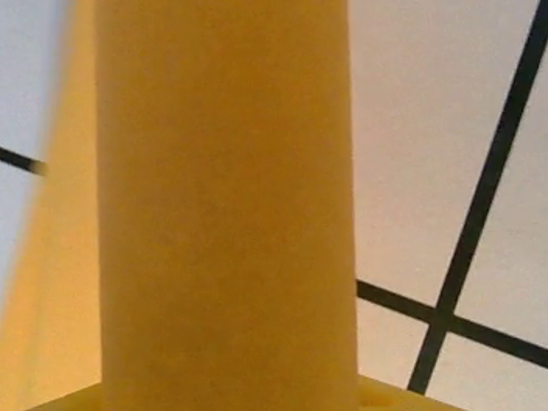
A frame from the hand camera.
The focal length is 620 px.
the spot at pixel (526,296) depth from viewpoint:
130 millimeters
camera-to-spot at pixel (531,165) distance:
126 millimeters
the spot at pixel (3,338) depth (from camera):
177 millimeters
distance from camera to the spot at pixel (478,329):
134 millimeters
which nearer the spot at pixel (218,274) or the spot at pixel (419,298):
The spot at pixel (218,274)
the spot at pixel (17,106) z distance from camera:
162 millimeters
